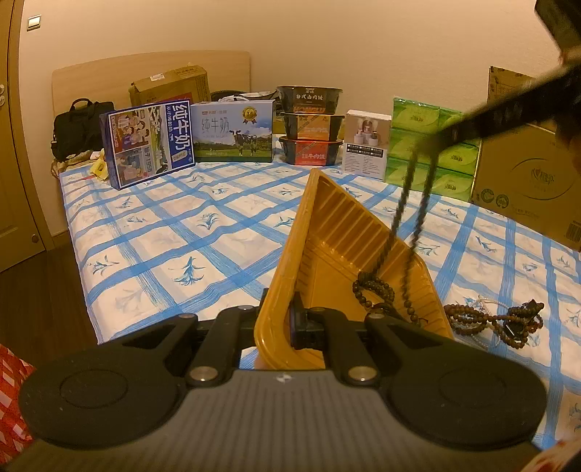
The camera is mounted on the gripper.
| Distance (the spot at pixel (359, 146), the checked bedsheet located at (174, 225)) (millimeters) | 557 |
| Distance (the spot at pixel (188, 251), the spot at pixel (393, 118)) (millimeters) | 612 |
| Distance (the spot at pixel (94, 149), the spot at pixel (236, 90)) (millimeters) | 1068 |
| Distance (the spot at pixel (219, 305), the spot at pixel (113, 257)) (millimeters) | 223 |
| camera proximity the checked bedsheet located at (174, 225) vs the spot at pixel (188, 251) | spot at pixel (188, 251) |
| greater camera distance (the spot at pixel (113, 257), the spot at pixel (236, 90)) | spot at pixel (236, 90) |
